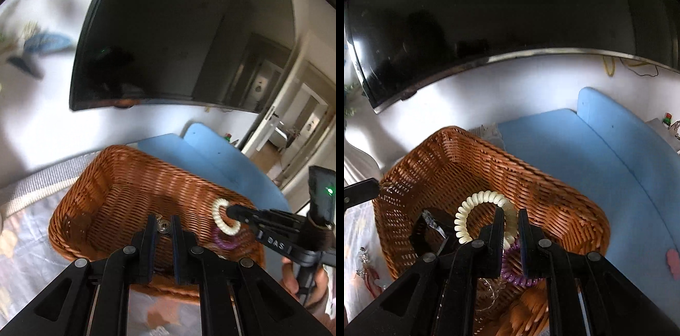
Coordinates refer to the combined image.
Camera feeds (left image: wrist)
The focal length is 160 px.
I wonder if the brown wicker basket at pixel <121, 196> is further away from the camera than the point at <261, 139>. Write 1 for yes and 0 for no.
Answer:
0
Estimate the real-world distance between the point at <171, 57> and the brown wicker basket at pixel <121, 196>. (Unit: centimetres)
Answer:
21.2 cm.
Distance of the point at <228, 173> from the lens in centimetres?
Answer:
42.4 cm.
Measure the straight-line distance from the point at <194, 290> to the point at <161, 130>. (Unit: centimetres)
Answer:
39.3 cm.
How far is the point at <275, 153> from me, looking through this camera in centimetres?
Answer:
378.7 cm.
